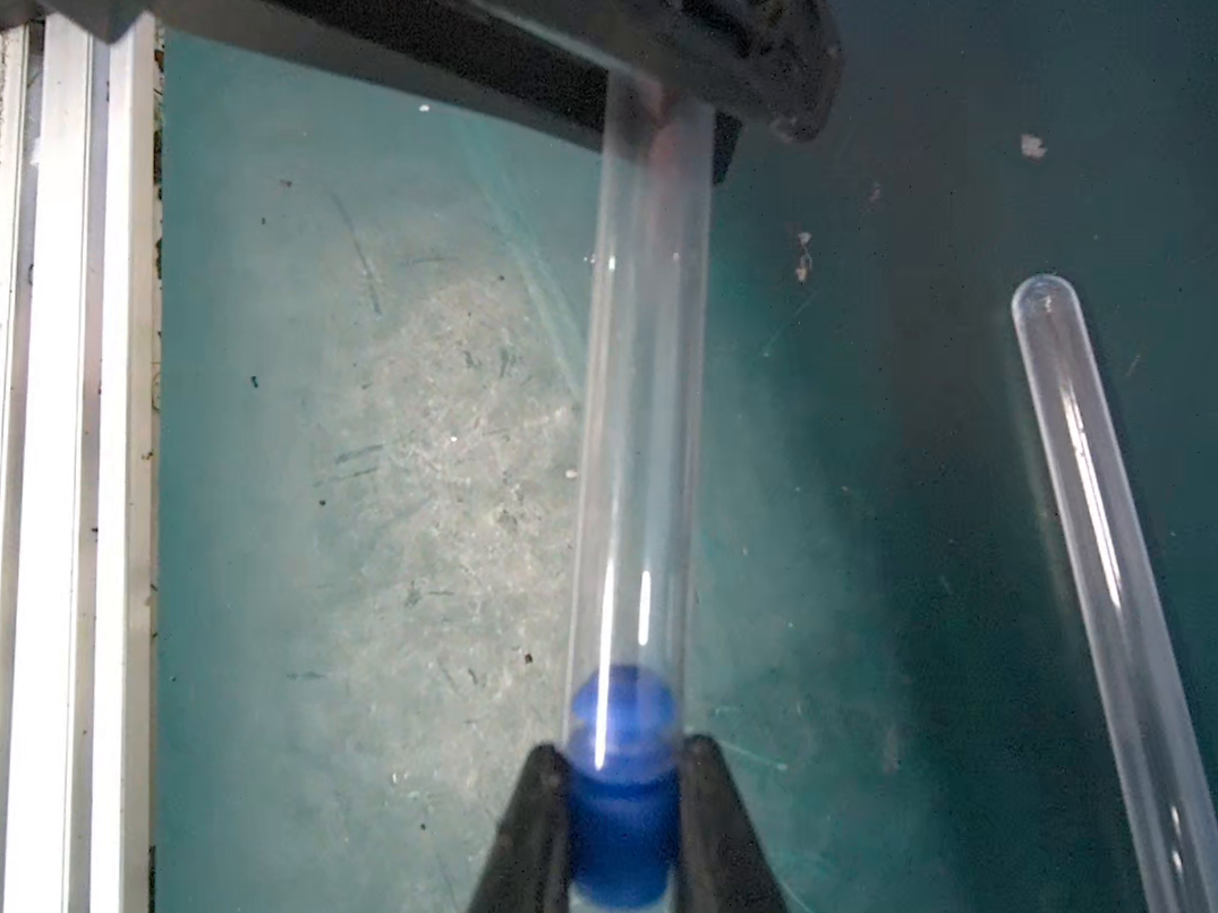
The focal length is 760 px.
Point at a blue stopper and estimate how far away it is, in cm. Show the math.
Pixel: (622, 802)
Endpoints: (571, 787), (678, 787)
Size in pixels = 678 - 571 = 107 px
Physical size ≈ 1.2 cm
Depth = focal length * physical size / size in pixels = 760 * 1.2 / 107 = 8.5 cm
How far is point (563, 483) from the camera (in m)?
0.20
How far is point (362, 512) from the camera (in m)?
0.21
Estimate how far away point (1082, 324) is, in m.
0.18
